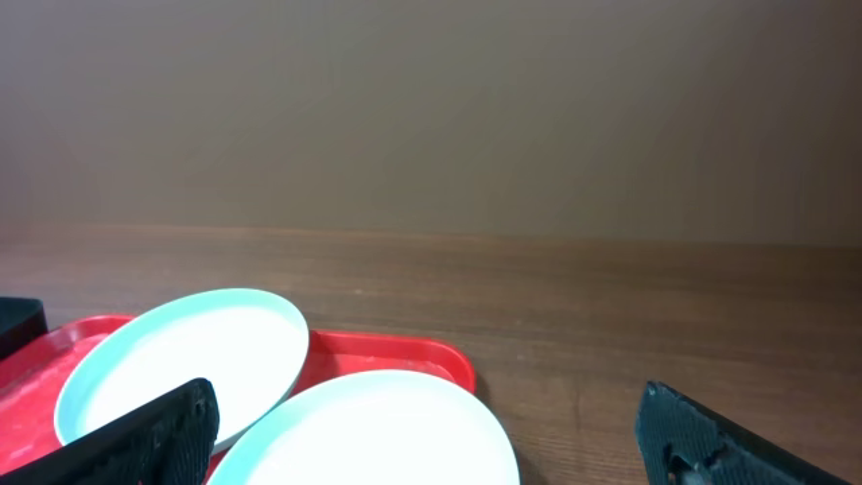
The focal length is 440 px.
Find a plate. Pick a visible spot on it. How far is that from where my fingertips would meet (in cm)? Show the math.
Where the fingertips would meet: pixel (426, 401), depth ≈ 9.5 cm
Plate: pixel (225, 336), depth ≈ 40.6 cm
Forward = object depth − fingertip depth = 40.6 − 9.5 = 31.1 cm
Right of the fingertips ≈ -18.8 cm
Down from the fingertips ≈ 5.4 cm
Total distance = √(forward² + right² + down²) = √(31.1² + (-18.8)² + 5.4²) = 36.7 cm
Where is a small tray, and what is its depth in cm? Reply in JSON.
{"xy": [345, 352], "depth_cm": 39.1}
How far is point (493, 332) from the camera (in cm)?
42.3
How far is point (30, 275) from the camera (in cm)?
54.7
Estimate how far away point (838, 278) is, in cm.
49.7
